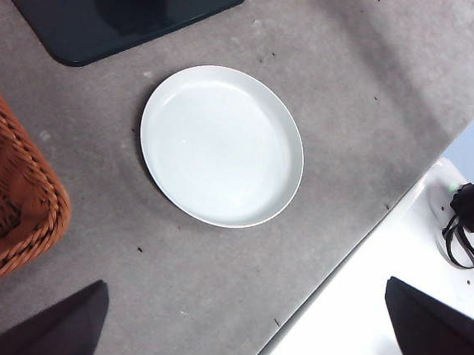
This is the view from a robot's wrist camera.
### Would the gripper still be short of the shallow white plate at pixel (222, 146) after advancing 20 cm in the direction it points?
A: Yes
B: No
A: Yes

### Would the gripper still be short of the brown wicker basket at pixel (24, 214) after advancing 30 cm in the direction it points?
A: No
B: Yes
A: No

### Lateral offset direction of the shallow white plate at pixel (222, 146) relative to the TCP: left or right?
A: left
B: right
A: left

### Checking alignment with the brown wicker basket at pixel (24, 214): does the arm go left or right?
A: right
B: left
B: left

